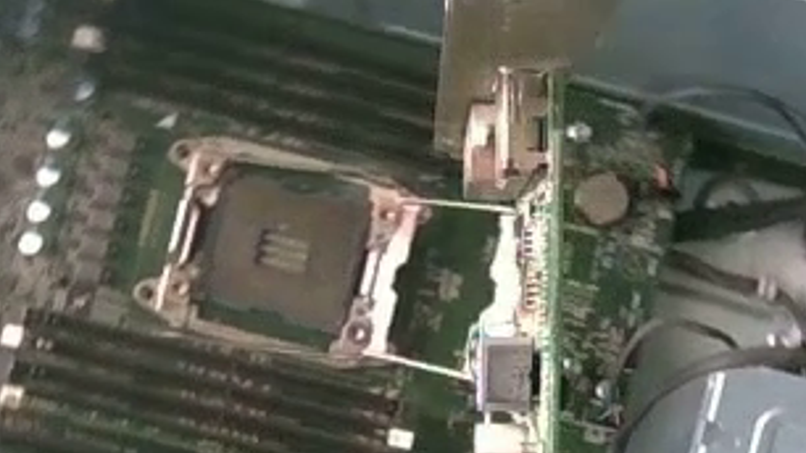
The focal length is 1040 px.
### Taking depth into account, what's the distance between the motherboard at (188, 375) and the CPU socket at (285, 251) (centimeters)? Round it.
~6 cm

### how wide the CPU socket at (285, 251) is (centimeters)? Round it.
roughly 9 cm

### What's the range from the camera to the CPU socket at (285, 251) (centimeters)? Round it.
Its depth is about 40 cm.

